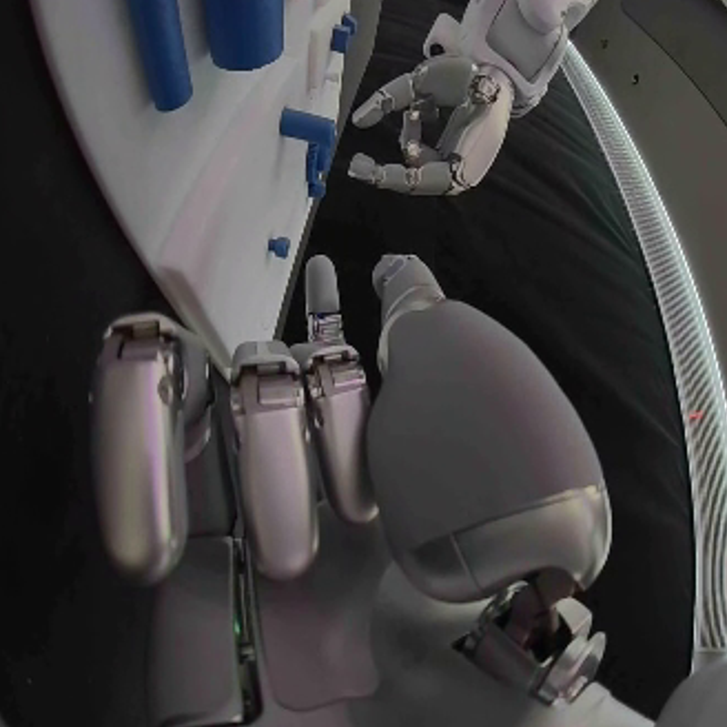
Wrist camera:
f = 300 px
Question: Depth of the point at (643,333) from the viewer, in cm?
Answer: 116.2

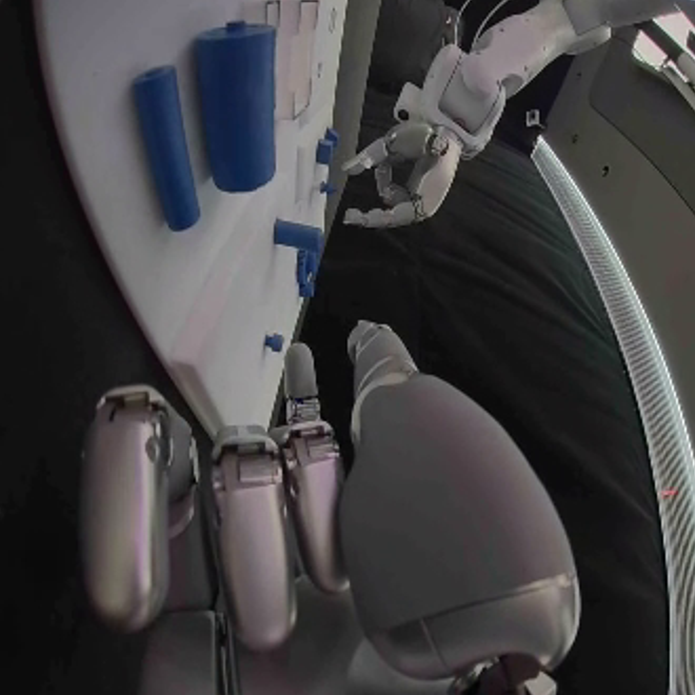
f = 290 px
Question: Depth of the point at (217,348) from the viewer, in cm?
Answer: 14.5

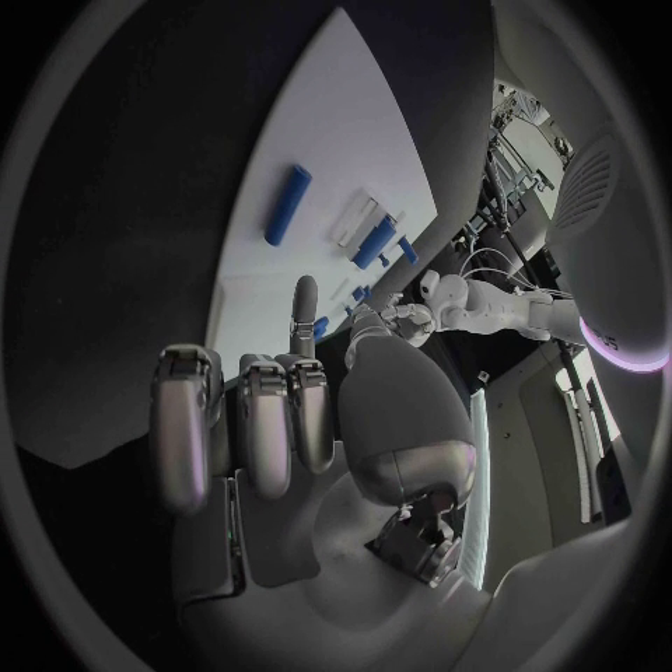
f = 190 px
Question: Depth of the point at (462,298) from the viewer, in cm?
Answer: 39.1

